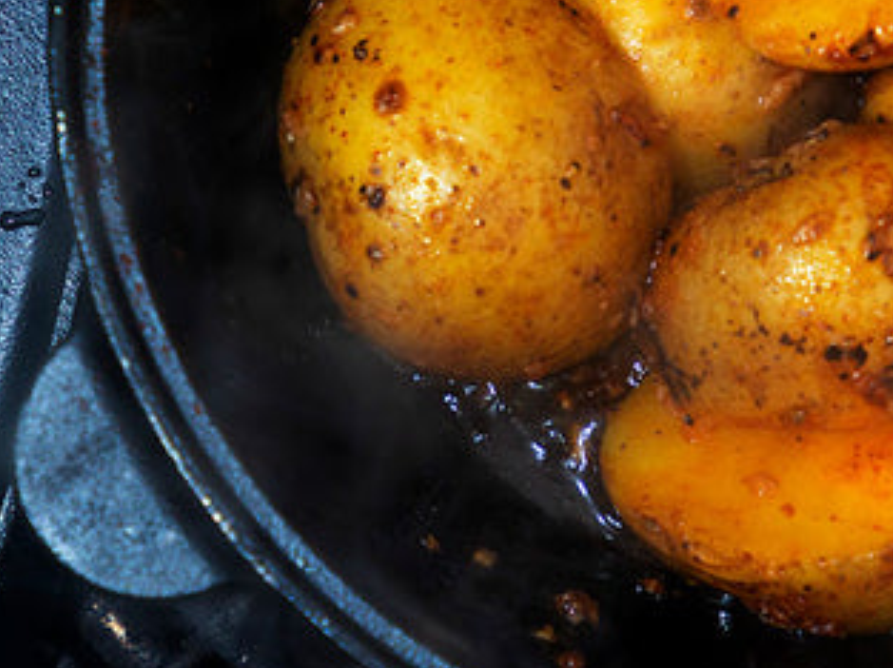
- lens-to-golden potato located at <469, 164> distance: 311 millimetres
- the pot handle located at <106, 478> range from camera: 326 millimetres
- the surface at <589, 538> distance to camera: 347 millimetres
- camera range to the surface at <24, 186>: 369 millimetres
- Distance (the golden potato located at <469, 164>, the pot handle located at <106, 478>): 72 millimetres
- distance between the surface at <523, 29> and the surface at <24, 186>: 99 millimetres
- distance camera to the surface at <309, 164>: 323 millimetres
- d(the surface at <589, 538>, the surface at <309, 164>): 76 millimetres
